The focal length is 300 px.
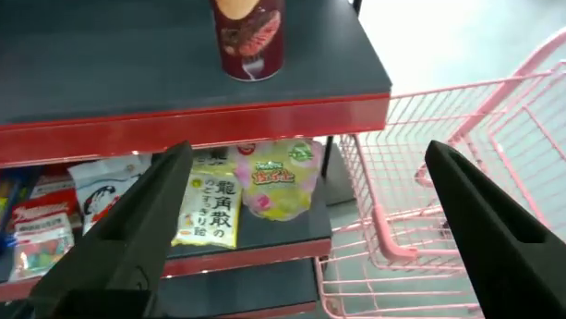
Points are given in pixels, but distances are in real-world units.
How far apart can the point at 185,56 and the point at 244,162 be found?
0.269 meters

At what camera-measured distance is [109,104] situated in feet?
0.924

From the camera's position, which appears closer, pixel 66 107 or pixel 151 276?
pixel 151 276

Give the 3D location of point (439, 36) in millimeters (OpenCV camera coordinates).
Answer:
(1041, -814, 2020)

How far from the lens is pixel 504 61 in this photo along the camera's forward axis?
1.895 meters

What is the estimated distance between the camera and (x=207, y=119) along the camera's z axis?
11.34 inches

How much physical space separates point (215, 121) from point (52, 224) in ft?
1.793

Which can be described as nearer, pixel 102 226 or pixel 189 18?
pixel 102 226

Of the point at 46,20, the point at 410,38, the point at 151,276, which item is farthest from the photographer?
the point at 410,38

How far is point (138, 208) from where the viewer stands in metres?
0.086

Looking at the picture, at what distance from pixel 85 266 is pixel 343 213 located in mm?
1196

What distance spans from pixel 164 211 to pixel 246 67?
21.3 centimetres

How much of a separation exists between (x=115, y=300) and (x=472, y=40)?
8.074 ft

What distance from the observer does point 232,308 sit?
0.932 meters

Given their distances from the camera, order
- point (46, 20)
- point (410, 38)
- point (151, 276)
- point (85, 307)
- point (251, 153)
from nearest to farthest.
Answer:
1. point (85, 307)
2. point (151, 276)
3. point (46, 20)
4. point (251, 153)
5. point (410, 38)

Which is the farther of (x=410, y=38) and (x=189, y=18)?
(x=410, y=38)

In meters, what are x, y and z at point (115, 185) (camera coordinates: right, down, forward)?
(-0.361, 0.056, 0.659)

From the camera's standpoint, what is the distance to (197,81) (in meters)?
0.301

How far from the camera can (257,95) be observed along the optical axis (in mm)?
288

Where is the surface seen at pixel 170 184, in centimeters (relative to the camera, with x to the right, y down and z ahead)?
(-3.7, 0.8, 9.9)

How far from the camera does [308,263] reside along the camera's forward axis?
1.003 meters

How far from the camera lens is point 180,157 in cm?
10.8

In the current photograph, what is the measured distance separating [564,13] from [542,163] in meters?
1.516
